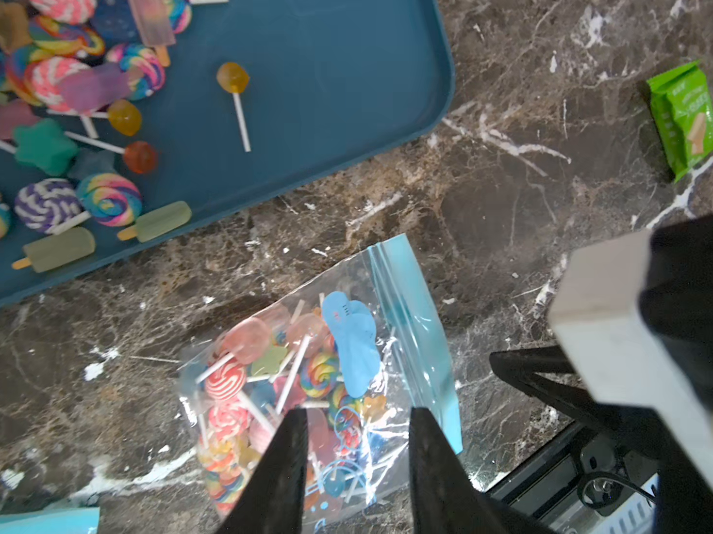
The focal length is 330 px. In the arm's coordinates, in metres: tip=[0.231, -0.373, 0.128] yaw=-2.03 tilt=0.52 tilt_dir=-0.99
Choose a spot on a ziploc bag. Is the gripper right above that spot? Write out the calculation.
Ziploc bag: pixel (356, 329)
Where the gripper would land: (312, 334)
Gap right in the picture ≈ 0.024 m
Gap up in the picture ≈ 0.003 m
Picture right, in the arm's axes = (cos(yaw), sin(yaw)) = (cos(-2.03), sin(-2.03)) = (-0.443, -0.896)
Picture up, in the arm's axes = (-sin(yaw), cos(yaw)) = (0.896, -0.443)
Move = gap right × picture right + gap up × picture up = 0.024 × (-0.443, -0.896) + 0.003 × (0.896, -0.443) = (-0.008, -0.023) m
Goal = tip + move = (0.231, -0.373) + (-0.008, -0.023) = (0.223, -0.396) m
Distance to move = √((-0.008)² + (-0.023)²) = 0.024 m
Lined up (within 0.02 m)? 0.024 ≥ 0.02, so no
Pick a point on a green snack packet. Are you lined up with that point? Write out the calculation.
Green snack packet: pixel (680, 101)
Where the gripper would land: (312, 334)
Gap right in the picture ≈ 0.286 m
Gap up in the picture ≈ 0.147 m
Picture right, in the arm's axes = (cos(yaw), sin(yaw)) = (cos(-2.03), sin(-2.03)) = (-0.443, -0.896)
Picture up, in the arm's axes = (-sin(yaw), cos(yaw)) = (0.896, -0.443)
Move = gap right × picture right + gap up × picture up = 0.286 × (-0.443, -0.896) + 0.147 × (0.896, -0.443) = (0.005, -0.321) m
Goal = tip + move = (0.231, -0.373) + (0.005, -0.321) = (0.236, -0.694) m
Distance to move = √(0.005² + (-0.321)²) = 0.321 m
Lined up (within 0.02 m)? 0.321 ≥ 0.02, so no
